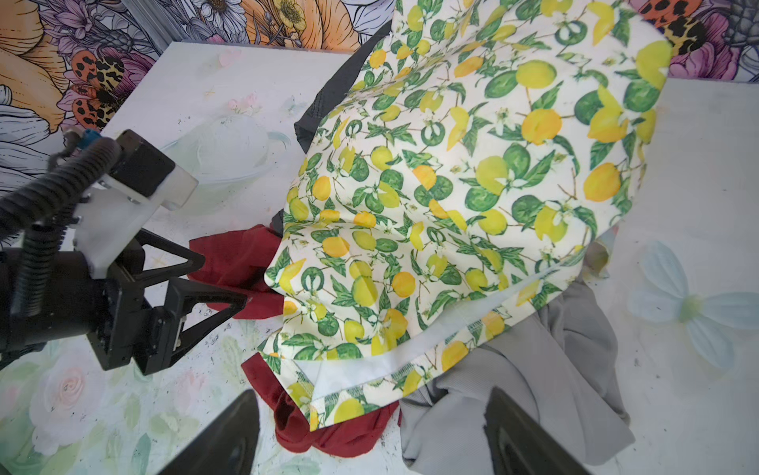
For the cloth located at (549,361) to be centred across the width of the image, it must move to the left.
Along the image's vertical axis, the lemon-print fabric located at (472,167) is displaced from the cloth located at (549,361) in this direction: up.
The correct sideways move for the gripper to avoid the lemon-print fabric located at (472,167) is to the left.
